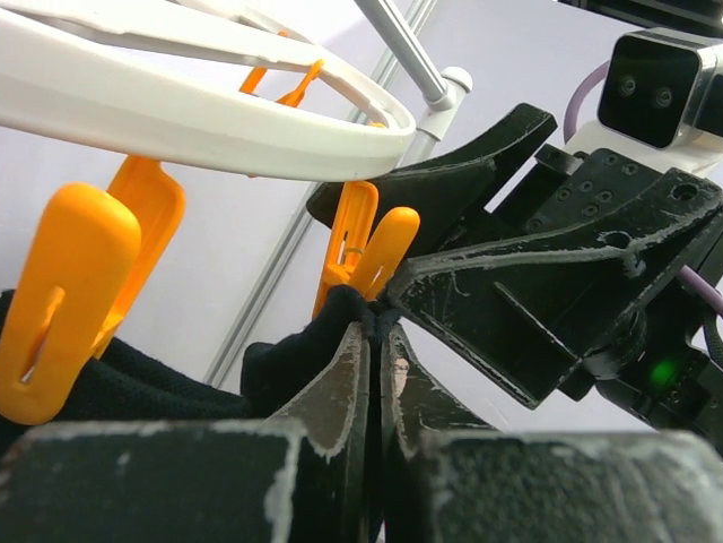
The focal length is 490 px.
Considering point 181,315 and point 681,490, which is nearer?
point 681,490

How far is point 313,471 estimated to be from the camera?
40 millimetres

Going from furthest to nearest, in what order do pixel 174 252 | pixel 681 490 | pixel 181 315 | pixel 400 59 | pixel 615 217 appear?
pixel 181 315 → pixel 174 252 → pixel 400 59 → pixel 615 217 → pixel 681 490

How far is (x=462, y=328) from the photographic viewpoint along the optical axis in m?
0.154

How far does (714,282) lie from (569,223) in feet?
0.462

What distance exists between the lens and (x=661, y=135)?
8.10 inches

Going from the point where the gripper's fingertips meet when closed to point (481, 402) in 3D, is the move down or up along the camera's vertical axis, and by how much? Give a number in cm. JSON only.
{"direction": "down", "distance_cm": 19.3}

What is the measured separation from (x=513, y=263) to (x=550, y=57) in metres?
0.753

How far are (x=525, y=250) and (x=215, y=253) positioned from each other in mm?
706

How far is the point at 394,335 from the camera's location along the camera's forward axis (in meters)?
0.130

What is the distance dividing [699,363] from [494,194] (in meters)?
0.152

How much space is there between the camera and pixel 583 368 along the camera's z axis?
26.0 cm

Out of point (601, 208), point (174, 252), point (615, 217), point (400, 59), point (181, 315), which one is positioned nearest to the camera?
point (615, 217)

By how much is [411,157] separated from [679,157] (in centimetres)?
26.3

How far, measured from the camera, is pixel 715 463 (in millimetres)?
31

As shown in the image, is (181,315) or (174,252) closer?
(174,252)

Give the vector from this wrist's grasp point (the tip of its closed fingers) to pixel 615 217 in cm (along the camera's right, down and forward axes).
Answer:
(8.4, -3.8, 1.7)

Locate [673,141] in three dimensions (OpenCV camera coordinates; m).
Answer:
(0.134, -0.056, 0.202)

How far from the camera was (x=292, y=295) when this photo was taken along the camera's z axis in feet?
3.047

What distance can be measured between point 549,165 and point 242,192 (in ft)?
2.072

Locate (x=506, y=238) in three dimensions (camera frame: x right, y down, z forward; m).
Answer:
(0.065, -0.015, 0.216)

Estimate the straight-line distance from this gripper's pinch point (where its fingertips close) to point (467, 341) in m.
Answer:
0.031

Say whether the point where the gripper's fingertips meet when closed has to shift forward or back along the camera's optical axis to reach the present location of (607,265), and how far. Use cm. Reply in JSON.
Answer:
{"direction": "forward", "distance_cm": 2.0}

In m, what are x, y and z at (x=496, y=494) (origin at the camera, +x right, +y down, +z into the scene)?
(0.008, 0.014, 0.030)

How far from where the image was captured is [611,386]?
0.284 m

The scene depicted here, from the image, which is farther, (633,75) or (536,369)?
(633,75)

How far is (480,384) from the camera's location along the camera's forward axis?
790 millimetres
